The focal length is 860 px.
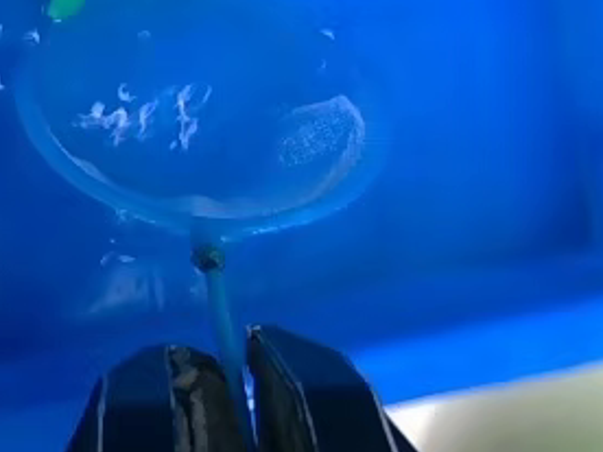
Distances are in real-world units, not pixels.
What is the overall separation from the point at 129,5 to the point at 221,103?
0.097 feet

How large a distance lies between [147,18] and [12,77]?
32mm

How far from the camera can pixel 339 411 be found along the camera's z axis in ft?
0.23

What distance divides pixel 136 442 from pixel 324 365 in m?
0.02

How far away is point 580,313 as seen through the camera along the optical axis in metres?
0.15

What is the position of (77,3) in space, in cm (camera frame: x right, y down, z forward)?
(-4.8, -4.8, 18.0)

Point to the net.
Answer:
[199,123]

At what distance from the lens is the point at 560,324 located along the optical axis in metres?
0.15

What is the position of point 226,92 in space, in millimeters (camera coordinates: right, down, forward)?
(-17, -29, 187)

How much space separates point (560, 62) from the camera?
0.773 feet

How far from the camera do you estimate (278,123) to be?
0.623 ft

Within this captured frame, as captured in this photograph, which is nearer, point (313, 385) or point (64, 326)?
point (313, 385)

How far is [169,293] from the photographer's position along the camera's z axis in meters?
0.17

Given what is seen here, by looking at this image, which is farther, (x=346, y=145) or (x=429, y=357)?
(x=346, y=145)

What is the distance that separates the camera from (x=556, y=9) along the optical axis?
0.771 ft

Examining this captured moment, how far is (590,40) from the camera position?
234 millimetres

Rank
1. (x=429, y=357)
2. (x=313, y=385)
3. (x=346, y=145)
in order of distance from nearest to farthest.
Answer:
1. (x=313, y=385)
2. (x=429, y=357)
3. (x=346, y=145)

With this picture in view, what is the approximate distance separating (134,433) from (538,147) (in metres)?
0.18
